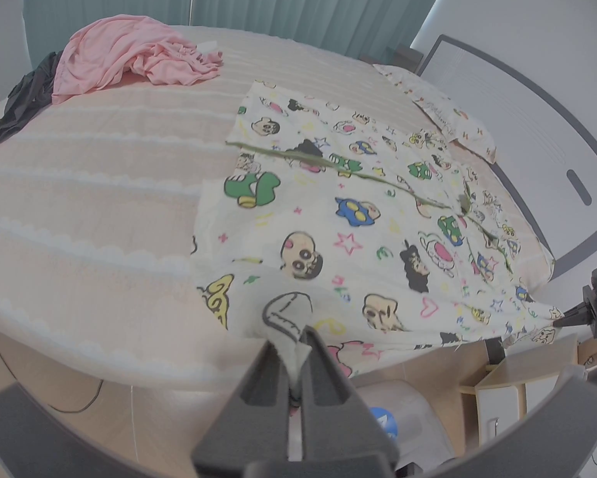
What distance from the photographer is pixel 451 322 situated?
0.519 feet

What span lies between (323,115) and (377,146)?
114 millimetres

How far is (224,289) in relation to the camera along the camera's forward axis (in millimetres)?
125

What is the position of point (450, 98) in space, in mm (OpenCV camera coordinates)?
(896, -798, 822)

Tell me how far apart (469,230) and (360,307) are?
0.287 meters

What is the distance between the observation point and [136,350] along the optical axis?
0.104 meters

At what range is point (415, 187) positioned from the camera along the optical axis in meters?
0.301

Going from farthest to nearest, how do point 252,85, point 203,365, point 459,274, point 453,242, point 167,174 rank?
point 252,85 → point 453,242 → point 459,274 → point 167,174 → point 203,365

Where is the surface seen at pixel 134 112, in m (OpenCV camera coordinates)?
(-0.247, -0.187, 0.209)

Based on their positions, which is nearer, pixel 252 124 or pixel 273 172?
pixel 273 172

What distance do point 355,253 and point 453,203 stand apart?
0.982ft

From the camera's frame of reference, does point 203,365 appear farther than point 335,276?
No

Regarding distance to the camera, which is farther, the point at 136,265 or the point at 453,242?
the point at 453,242

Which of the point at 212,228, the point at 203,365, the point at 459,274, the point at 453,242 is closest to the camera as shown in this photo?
the point at 203,365

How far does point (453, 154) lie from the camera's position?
494 mm

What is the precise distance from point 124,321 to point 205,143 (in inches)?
8.10

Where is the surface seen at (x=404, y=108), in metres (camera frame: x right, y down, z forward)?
(0.388, -0.464, 0.582)

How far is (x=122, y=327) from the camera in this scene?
0.349ft

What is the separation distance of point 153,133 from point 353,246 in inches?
10.84

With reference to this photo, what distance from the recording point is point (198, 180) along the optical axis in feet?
0.599

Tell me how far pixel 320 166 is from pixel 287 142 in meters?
0.056

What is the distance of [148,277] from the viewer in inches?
5.04

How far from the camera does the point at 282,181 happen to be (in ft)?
0.640
